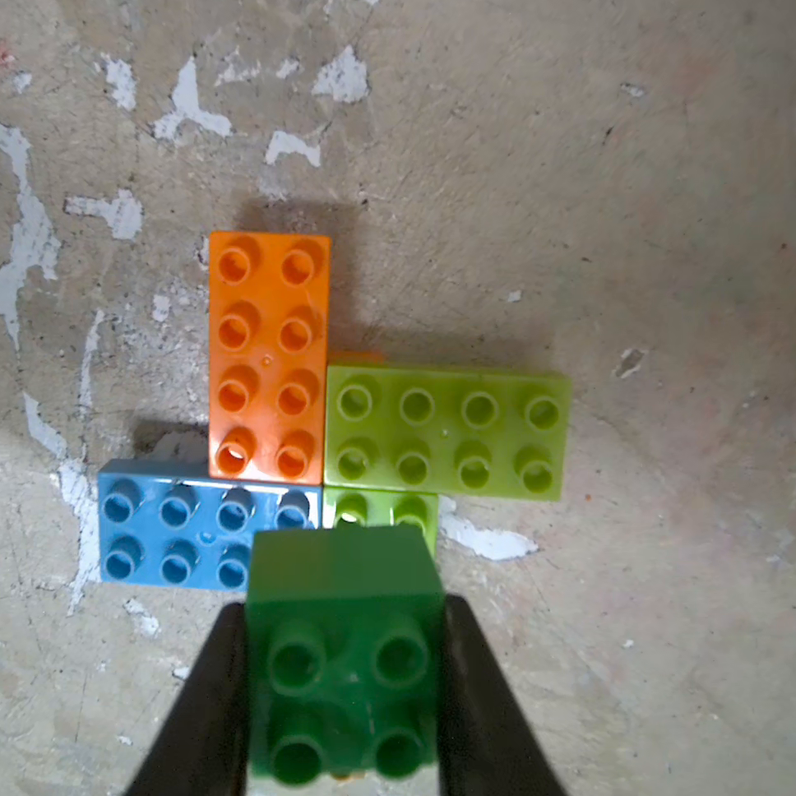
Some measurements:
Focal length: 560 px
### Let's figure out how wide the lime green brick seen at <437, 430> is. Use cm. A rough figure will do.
Just about 3 cm.

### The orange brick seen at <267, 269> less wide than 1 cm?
No

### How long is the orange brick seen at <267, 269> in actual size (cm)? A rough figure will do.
close to 6 cm

